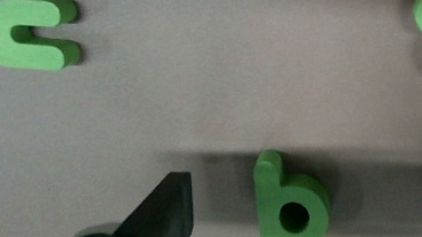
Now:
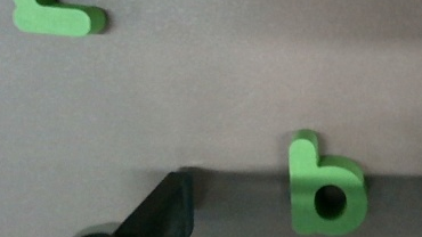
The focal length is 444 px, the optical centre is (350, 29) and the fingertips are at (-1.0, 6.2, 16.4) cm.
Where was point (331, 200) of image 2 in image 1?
[295, 215]
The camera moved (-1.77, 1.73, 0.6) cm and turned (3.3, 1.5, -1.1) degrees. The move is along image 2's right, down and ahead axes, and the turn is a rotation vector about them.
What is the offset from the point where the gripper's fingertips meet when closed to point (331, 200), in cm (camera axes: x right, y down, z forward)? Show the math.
Same point in image 1: (295, 215)
Lens distortion: small
Without the rotation = (295, 215) rotated by (-3.3, -1.5, 1.1) degrees = (278, 245)
Shift in x = 278 - 331 = -53 px
Pixels from centre = 278 - 350 = -72 px
Depth = (focal length * move right - pixels from centre * move ahead) / shift = (444 * (-1.77) - (-72) * 0.6) / (-53) = (-785.88 - (-43.2)) / (-53) = -742.68 / (-53) = 14.0 cm
Right of the camera = (x - centre x) * depth / focal length = (331 - 350) * 14.0 / 444 = -0.6 cm
Down from the camera = (y - centre y) * depth / focal length = (200 - 29) * 14.0 / 444 = 5.4 cm
From the fingertips = (right, down, depth) - fingertips = (-0.6, 5.4, 14.0) - (-1.0, 6.2, 16.4) = (0.4, -0.8, -2.4) cm
Would closing now pinch that exact spot? yes
